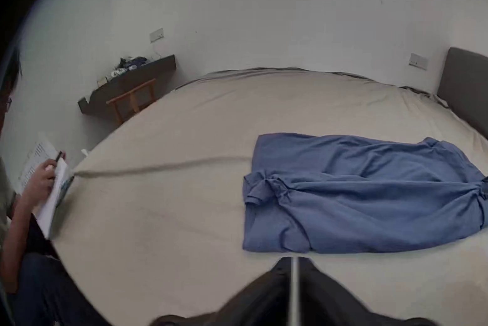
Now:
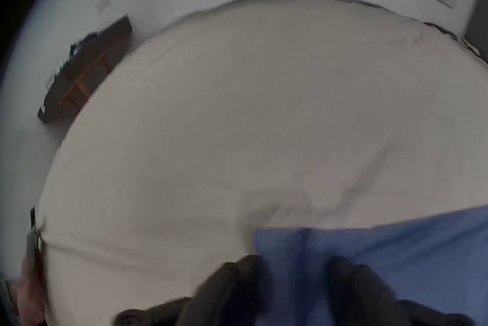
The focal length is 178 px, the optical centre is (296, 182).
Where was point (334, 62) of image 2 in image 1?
[304, 119]
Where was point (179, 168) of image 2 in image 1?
[233, 146]
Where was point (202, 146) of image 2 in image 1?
[243, 141]
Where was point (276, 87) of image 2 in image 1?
[275, 127]
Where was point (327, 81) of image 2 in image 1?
[297, 126]
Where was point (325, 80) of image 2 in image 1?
[296, 126]
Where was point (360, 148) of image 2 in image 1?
[301, 147]
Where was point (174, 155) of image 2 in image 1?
[230, 143]
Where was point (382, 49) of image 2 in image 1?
[337, 111]
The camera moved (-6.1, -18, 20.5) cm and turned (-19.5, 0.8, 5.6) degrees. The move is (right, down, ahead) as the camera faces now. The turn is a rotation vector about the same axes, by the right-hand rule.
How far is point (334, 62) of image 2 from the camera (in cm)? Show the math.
Match in image 1: (304, 119)
Lens distortion: too large to triangulate
Depth by eye ≈ 20.7 cm
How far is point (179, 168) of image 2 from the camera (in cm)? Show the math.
Match in image 1: (233, 146)
Lens distortion: too large to triangulate
Depth by eye ≈ 13.5 cm
